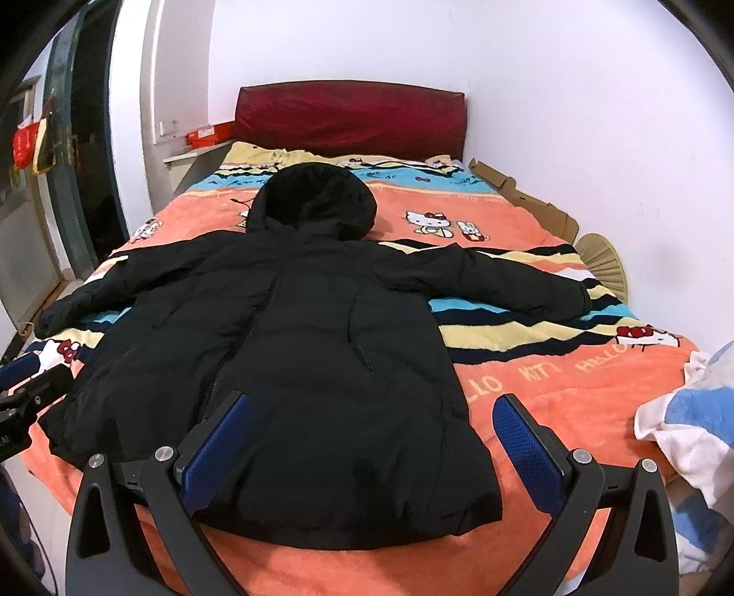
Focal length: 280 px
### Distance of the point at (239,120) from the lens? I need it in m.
I'd say 1.347 metres.

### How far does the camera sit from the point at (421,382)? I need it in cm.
Looks like 27.8 centimetres.

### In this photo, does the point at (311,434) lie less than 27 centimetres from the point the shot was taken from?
yes

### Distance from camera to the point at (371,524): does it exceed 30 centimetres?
no

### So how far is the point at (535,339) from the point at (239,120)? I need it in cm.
Approximately 191.9 centimetres.

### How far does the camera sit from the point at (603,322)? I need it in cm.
Around 43.0 centimetres.

